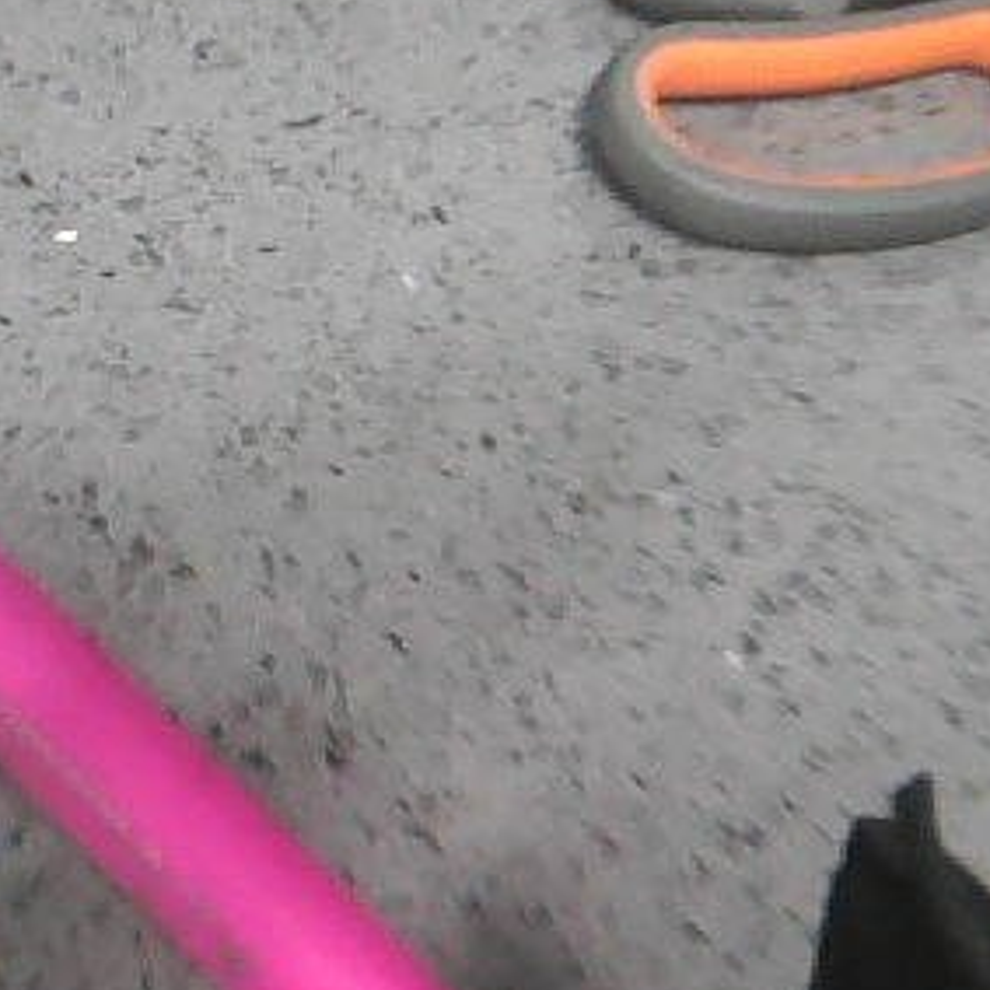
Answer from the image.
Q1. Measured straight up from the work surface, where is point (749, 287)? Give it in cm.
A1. roughly 0.0 cm

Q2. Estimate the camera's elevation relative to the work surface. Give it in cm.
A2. roughly 18.8 cm

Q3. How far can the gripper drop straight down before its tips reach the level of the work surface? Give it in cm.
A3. roughly 7.1 cm

